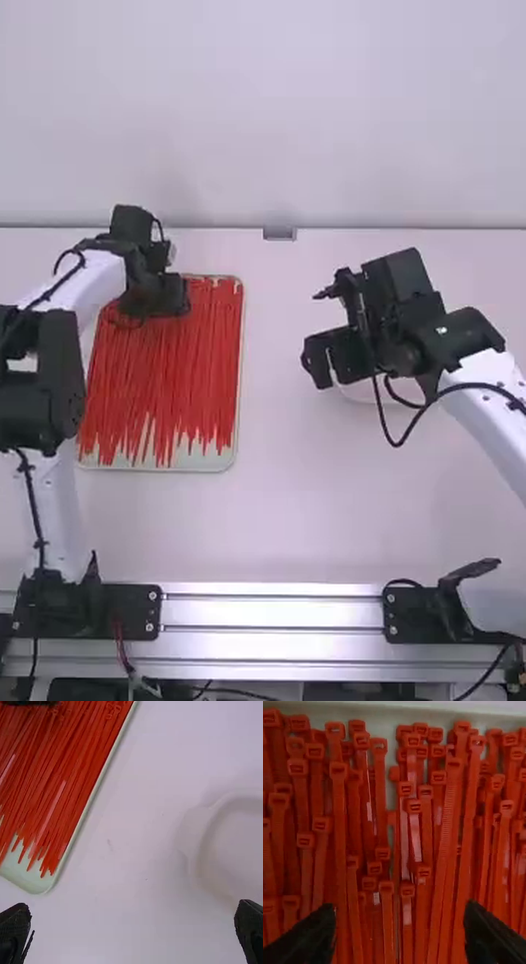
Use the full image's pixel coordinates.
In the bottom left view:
Measured only along the gripper's pointing direction, how far away from the fingertips is the translucent white plastic tub at (252, 843)? In mm, please. Leave out the unit.
169
Does the end effector need a leftward or rightward shift to align with the translucent white plastic tub at (252, 843)?
right
